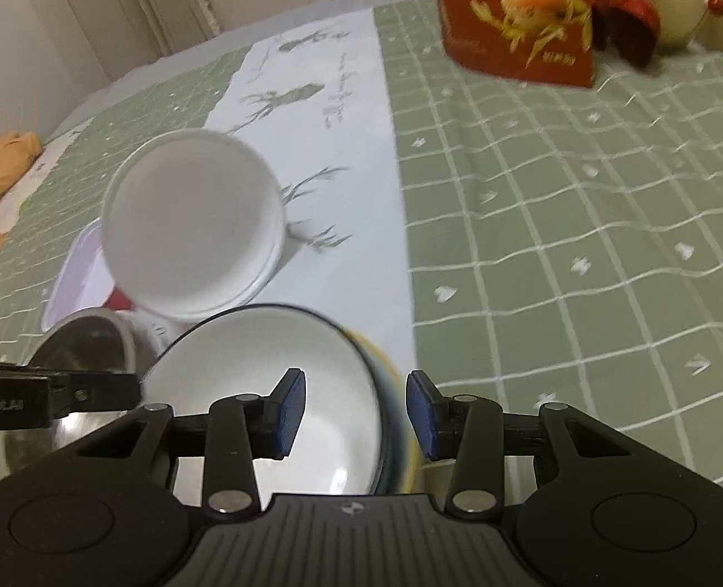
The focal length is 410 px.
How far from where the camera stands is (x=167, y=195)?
0.919 feet

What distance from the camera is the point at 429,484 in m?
0.205

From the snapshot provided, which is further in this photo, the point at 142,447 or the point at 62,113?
the point at 62,113

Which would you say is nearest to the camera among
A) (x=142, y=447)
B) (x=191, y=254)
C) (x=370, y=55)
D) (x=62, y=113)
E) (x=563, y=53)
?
(x=142, y=447)

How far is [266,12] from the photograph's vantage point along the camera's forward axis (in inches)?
70.32

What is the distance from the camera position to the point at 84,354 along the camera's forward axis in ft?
1.014

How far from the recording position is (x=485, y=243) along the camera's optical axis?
0.993ft

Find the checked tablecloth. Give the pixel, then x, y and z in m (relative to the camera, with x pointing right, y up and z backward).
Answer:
(597, 239), at (0.175, 0.039, -0.271)

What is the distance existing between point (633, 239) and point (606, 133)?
15.3 cm

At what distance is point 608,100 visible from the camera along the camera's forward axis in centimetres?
37.7

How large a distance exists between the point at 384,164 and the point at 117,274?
265mm

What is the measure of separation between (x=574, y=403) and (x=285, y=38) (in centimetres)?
94.0

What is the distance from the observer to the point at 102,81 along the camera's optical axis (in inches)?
60.17

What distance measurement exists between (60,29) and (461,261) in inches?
81.23

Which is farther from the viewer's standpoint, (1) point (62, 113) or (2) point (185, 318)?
(1) point (62, 113)

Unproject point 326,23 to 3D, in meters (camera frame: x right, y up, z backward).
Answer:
(-0.077, 0.612, -0.798)

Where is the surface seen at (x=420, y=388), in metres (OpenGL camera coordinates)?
(0.017, -0.027, -0.116)

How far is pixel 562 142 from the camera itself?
35.1cm
